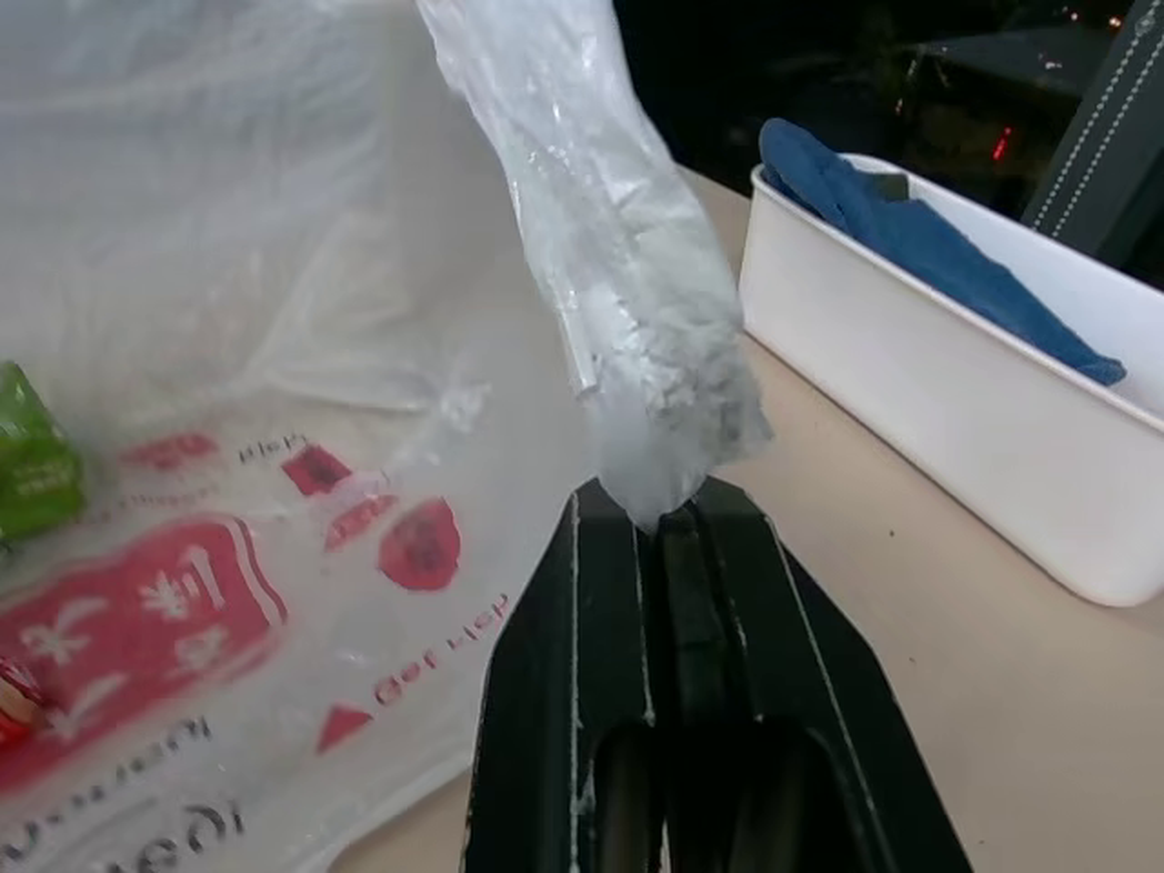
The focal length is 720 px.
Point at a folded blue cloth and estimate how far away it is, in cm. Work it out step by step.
Position in the image: (912, 230)
Edge pixels: (761, 140), (1121, 366)
Size in pixels = sqrt((1121 - 761)**2 + (366 - 140)**2) = 425 px
Physical size ~ 19.8 cm
Depth = focal length * physical size / size in pixels = 720 * 19.8 / 425 = 33.5 cm
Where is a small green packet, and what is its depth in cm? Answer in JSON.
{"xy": [31, 457], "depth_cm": 24.7}
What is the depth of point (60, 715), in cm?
20.6
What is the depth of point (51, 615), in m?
0.231
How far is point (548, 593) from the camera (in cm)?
6.7
